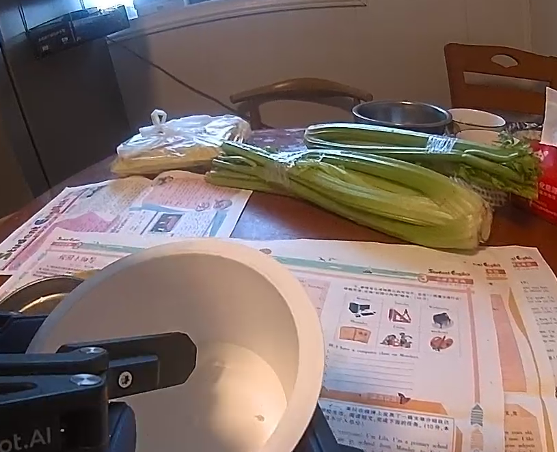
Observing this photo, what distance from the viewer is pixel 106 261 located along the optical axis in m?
0.46

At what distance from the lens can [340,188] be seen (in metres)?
0.47

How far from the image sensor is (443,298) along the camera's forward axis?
1.172 ft

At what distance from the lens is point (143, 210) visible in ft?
1.85

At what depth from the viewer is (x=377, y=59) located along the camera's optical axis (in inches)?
53.82

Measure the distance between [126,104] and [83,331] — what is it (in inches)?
61.14

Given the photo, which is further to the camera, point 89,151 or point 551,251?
point 89,151

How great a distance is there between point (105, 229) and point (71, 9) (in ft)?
3.47

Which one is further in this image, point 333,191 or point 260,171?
point 260,171

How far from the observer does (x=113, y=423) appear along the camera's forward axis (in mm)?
93

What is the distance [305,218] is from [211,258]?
13.94 inches

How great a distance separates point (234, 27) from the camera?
1.37 m

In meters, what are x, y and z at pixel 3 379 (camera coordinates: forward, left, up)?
(0.069, 0.057, -0.030)

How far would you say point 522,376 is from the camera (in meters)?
0.27

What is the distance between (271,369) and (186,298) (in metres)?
0.04

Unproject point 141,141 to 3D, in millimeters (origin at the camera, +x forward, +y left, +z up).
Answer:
(666, 222, 146)

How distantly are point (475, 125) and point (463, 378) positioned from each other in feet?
1.58

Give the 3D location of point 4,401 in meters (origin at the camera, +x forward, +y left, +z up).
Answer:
(0.057, 0.048, -0.029)

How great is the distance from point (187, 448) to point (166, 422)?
0.01 m

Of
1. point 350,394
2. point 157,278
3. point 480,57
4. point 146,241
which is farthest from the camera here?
point 480,57

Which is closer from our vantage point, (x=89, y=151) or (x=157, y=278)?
(x=157, y=278)

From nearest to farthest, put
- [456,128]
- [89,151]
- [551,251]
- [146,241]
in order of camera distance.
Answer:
1. [551,251]
2. [146,241]
3. [456,128]
4. [89,151]

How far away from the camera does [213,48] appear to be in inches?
55.55
